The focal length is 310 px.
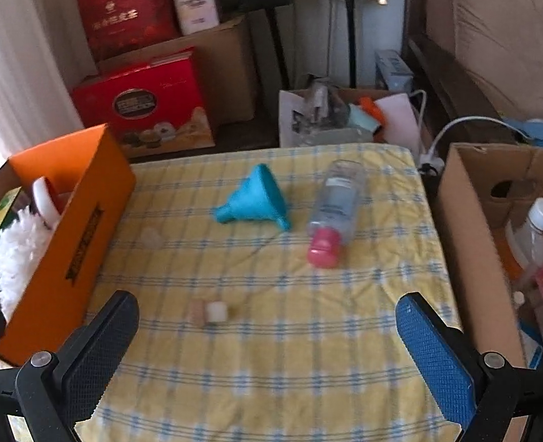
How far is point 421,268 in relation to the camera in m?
0.267

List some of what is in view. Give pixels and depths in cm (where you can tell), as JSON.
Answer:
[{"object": "white duster", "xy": [19, 256], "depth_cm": 25.0}, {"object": "yellow checked cloth", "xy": [275, 423], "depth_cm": 19.9}, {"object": "clear bottle", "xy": [333, 210]}]

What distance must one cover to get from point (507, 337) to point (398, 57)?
969 millimetres

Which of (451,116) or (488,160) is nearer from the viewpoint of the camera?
(488,160)

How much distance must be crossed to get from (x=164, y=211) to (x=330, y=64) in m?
0.889

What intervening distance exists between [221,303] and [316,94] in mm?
599

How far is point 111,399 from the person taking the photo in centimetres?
21.7

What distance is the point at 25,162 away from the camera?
0.377 m

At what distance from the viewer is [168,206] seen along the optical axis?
369mm

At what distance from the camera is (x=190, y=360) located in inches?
9.50

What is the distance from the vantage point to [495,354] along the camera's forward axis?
2.54 inches

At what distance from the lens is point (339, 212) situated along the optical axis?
11.36 inches

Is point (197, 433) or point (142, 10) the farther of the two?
point (142, 10)

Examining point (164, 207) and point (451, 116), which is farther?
point (451, 116)

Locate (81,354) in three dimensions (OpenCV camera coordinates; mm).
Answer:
(-50, 36, 66)

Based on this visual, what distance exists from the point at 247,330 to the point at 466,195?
0.778 ft

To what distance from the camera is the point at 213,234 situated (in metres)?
0.330

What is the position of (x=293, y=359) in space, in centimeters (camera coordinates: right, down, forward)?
(1.8, 11.1, 23.4)
